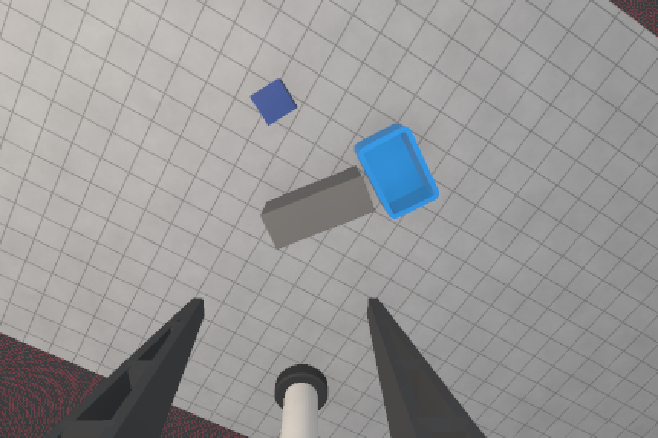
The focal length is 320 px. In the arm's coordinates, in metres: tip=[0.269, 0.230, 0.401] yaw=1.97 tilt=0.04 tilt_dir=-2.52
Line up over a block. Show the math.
Block: at (317, 207)
Spot straight below the gripper: (305, 160)
Error right in the image ≈ 0.017 m
Error up in the image ≈ -0.050 m
Image right, in the arm's axes = (cos(yaw), sin(yaw)) = (cos(1.97), sin(1.97)) = (-0.389, 0.921)
Image up, in the arm's axes = (-sin(yaw), cos(yaw)) = (-0.921, -0.389)
Move = error right × image right + error up × image up = 0.017 × (-0.389, 0.921) + (-0.050) × (-0.921, -0.389) = (0.039, 0.035) m
Target = tip + move = (0.269, 0.230) + (0.039, 0.035) = (0.308, 0.265) m
Distance to move = √(0.039² + 0.035²) = 0.052 m
Lined up to begin with (within 0.02 m)? 0.052 ≥ 0.02, so no
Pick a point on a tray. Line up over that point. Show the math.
Tray: at (397, 170)
Spot straight below the gripper: (305, 160)
Error right in the image ≈ 0.130 m
Error up in the image ≈ -0.014 m
Image right, in the arm's axes = (cos(yaw), sin(yaw)) = (cos(1.97), sin(1.97)) = (-0.389, 0.921)
Image up, in the arm's axes = (-sin(yaw), cos(yaw)) = (-0.921, -0.389)
Move = error right × image right + error up × image up = 0.130 × (-0.389, 0.921) + (-0.014) × (-0.921, -0.389) = (-0.038, 0.125) m
Target = tip + move = (0.269, 0.230) + (-0.038, 0.125) = (0.231, 0.355) m
Distance to move = √((-0.038)² + 0.125²) = 0.131 m
Lined up to begin with (within 0.02 m)? 0.131 ≥ 0.02, so no
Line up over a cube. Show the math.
Cube: at (274, 101)
Spot straight below the gripper: (305, 160)
Error right in the image ≈ -0.037 m
Error up in the image ≈ 0.081 m
Image right, in the arm's axes = (cos(yaw), sin(yaw)) = (cos(1.97), sin(1.97)) = (-0.389, 0.921)
Image up, in the arm's axes = (-sin(yaw), cos(yaw)) = (-0.921, -0.389)
Move = error right × image right + error up × image up = -0.037 × (-0.389, 0.921) + 0.081 × (-0.921, -0.389) = (-0.060, -0.066) m
Target = tip + move = (0.269, 0.230) + (-0.060, -0.066) = (0.209, 0.164) m
Distance to move = √((-0.060)² + (-0.066)²) = 0.089 m
Lined up to begin with (within 0.02 m)? 0.089 ≥ 0.02, so no
